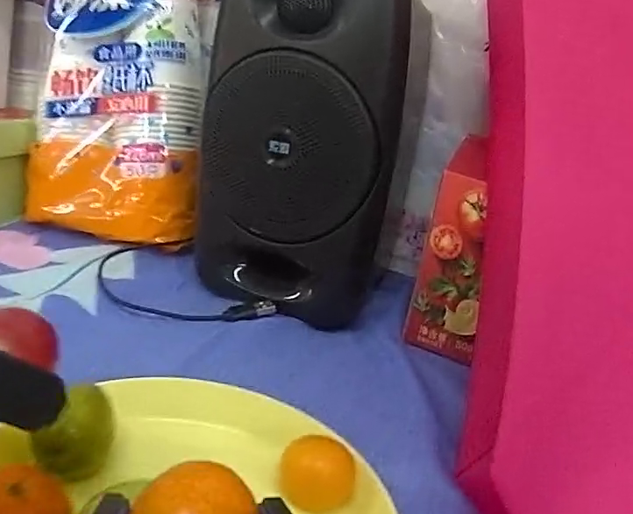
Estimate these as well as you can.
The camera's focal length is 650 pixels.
plate position in the image ... (x=209, y=413)
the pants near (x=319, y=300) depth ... not visible
the spot at (x=566, y=249) camera range ... 26.6 cm
apple in view ... yes
larger camera distance the spot at (x=391, y=468) or the spot at (x=262, y=215) ... the spot at (x=262, y=215)
